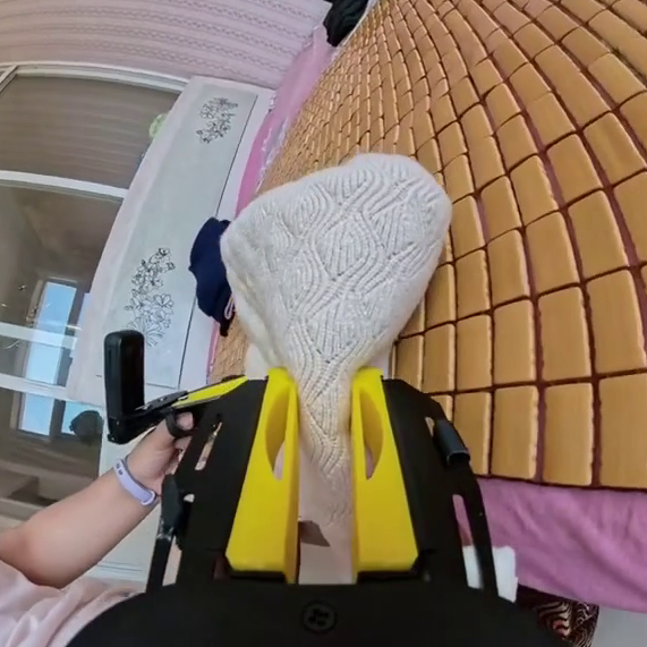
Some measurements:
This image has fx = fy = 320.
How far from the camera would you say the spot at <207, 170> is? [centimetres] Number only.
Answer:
115
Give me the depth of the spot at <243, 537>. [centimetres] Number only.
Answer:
6
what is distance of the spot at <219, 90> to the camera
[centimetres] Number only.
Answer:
129
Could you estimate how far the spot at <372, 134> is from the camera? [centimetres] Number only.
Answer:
28
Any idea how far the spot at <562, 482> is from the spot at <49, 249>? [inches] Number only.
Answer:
58
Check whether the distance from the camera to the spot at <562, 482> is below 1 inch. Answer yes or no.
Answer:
no
